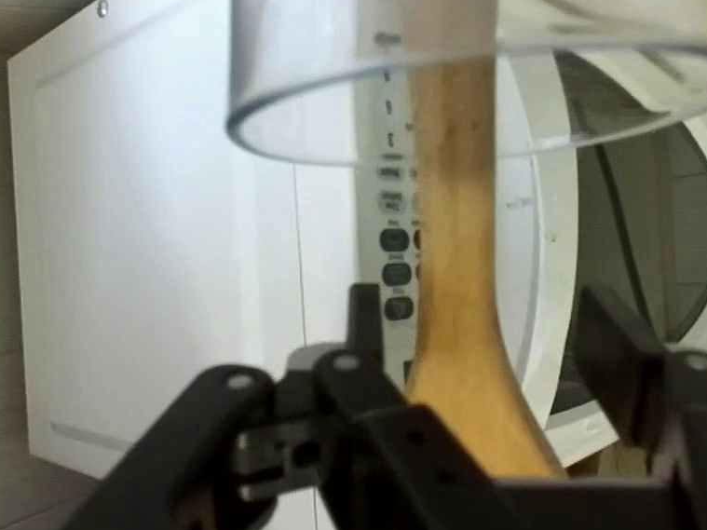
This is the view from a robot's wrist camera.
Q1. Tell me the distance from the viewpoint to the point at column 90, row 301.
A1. 348 millimeters

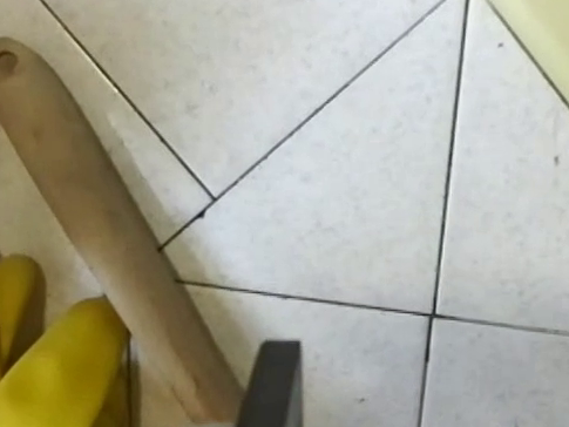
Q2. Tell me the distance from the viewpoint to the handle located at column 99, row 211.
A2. 288 millimeters

